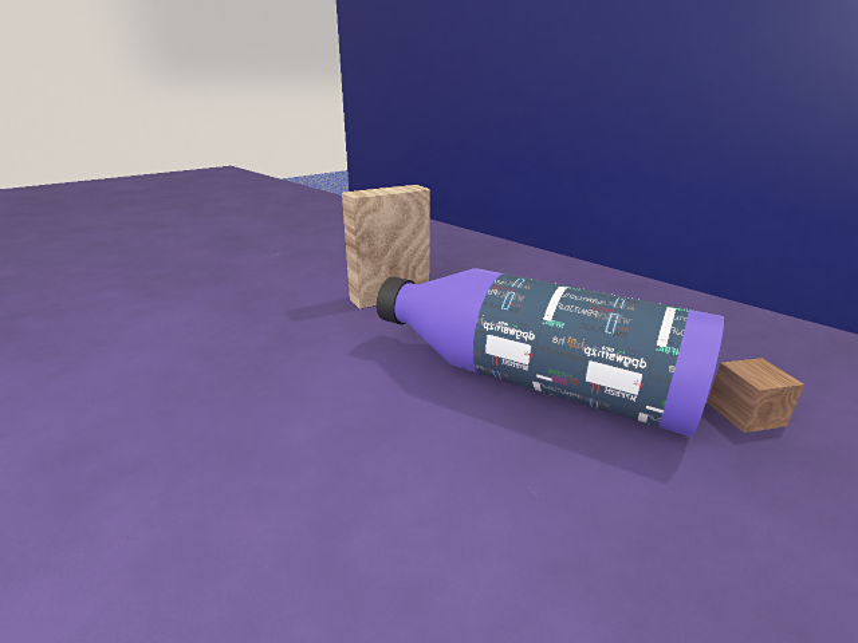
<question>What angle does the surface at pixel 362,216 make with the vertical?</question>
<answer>0 degrees</answer>
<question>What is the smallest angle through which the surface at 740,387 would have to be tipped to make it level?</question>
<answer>89 degrees</answer>
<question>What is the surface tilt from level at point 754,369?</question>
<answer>0 degrees</answer>
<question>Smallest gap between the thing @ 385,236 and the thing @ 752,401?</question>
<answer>0.218 meters</answer>
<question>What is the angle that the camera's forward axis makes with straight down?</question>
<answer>64 degrees</answer>
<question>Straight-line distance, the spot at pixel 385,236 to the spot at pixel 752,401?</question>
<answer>0.252 meters</answer>
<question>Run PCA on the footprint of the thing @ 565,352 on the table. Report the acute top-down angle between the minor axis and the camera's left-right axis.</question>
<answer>60 degrees</answer>
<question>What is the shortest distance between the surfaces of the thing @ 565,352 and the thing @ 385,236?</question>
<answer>0.048 meters</answer>
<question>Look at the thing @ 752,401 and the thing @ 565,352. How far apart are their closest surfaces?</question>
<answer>0.006 meters</answer>
